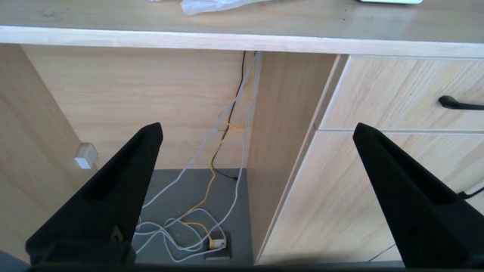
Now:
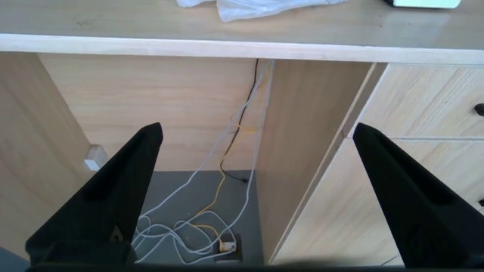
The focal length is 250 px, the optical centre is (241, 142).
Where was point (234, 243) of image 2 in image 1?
[223, 240]
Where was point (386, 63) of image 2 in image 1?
[348, 55]
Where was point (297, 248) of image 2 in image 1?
[282, 244]
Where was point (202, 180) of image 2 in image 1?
[192, 178]
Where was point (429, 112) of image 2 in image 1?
[397, 104]
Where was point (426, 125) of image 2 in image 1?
[396, 117]
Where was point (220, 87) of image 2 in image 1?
[208, 85]
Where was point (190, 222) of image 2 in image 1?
[180, 220]
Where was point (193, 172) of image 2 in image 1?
[181, 170]
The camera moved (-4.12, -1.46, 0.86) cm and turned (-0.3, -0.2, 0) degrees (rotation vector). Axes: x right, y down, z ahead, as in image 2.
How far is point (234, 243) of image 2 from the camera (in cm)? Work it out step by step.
Same point in image 1: (223, 240)
Lens distortion: small
Without the rotation = (223, 240) rotated by (0.3, 0.2, 0) degrees = (224, 238)
Disparity in x = 224 − 234 = -10 px
Pixels from centre = 224 − 241 = -17 px
Depth = (focal length × move right − pixels from centre × move ahead) ÷ disparity = (250 × (-4.12) − (-17) × 0.86) ÷ (-10) = (-1030 − (-14.62)) ÷ (-10) = -1015.38 ÷ (-10) = 101.5 cm
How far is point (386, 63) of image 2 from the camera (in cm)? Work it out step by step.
Same point in image 1: (348, 55)
Lens distortion: small
Without the rotation = (348, 55) rotated by (0.3, 0.2, 0) degrees = (349, 53)
Disparity in x = 349 − 386 = -37 px
Pixels from centre = 349 − 241 = 108 px
Depth = (focal length × move right − pixels from centre × move ahead) ÷ disparity = (250 × (-4.12) − 108 × 0.86) ÷ (-37) = (-1030 − 92.88) ÷ (-37) = -1122.88 ÷ (-37) = 30.3 cm
